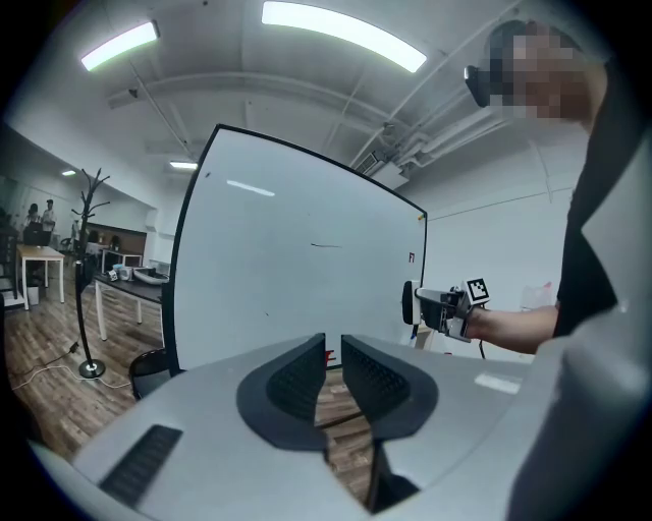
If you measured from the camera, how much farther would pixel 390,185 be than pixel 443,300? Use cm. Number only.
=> 218.7
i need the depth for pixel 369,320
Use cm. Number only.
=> 69.0
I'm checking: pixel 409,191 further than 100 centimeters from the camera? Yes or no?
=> Yes.
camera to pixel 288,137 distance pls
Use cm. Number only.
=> 240.7
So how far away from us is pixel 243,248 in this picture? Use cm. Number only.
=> 45.9
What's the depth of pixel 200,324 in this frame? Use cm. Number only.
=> 39.1
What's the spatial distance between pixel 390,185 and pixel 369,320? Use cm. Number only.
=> 259.7
